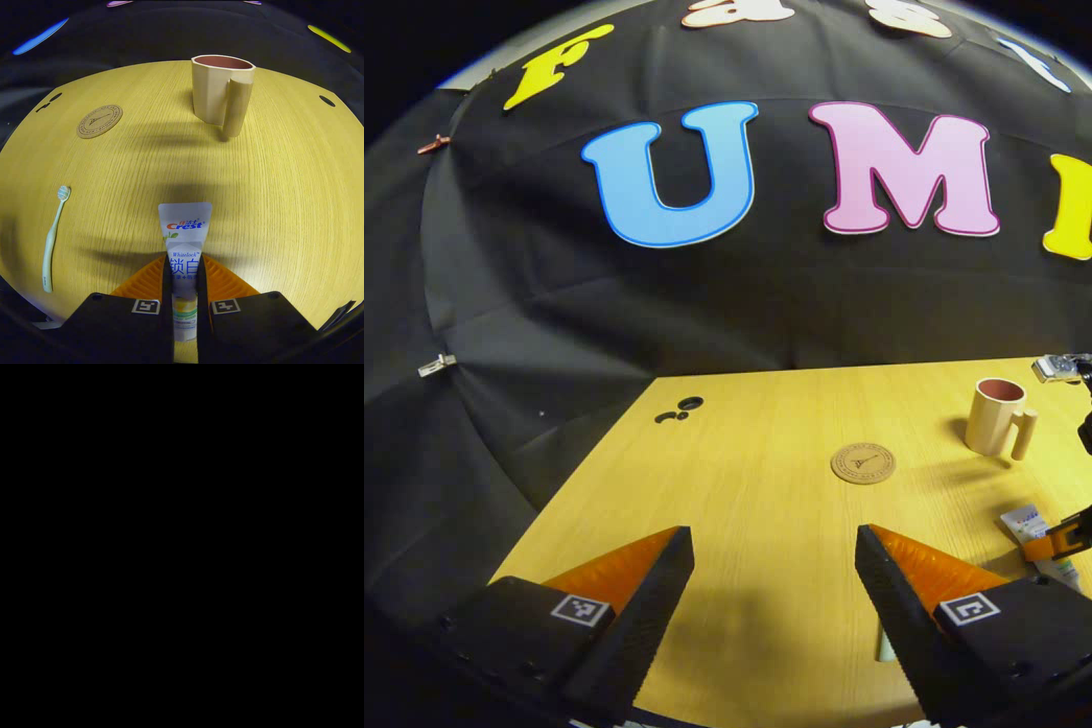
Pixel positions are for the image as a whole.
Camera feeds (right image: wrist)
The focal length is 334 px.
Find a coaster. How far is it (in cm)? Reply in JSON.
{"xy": [863, 464], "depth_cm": 42.6}
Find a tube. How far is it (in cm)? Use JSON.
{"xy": [1028, 521], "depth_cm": 25.9}
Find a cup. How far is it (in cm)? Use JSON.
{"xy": [995, 417], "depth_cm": 37.2}
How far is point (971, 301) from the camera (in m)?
0.601
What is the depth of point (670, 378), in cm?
77.3
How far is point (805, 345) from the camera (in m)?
0.706
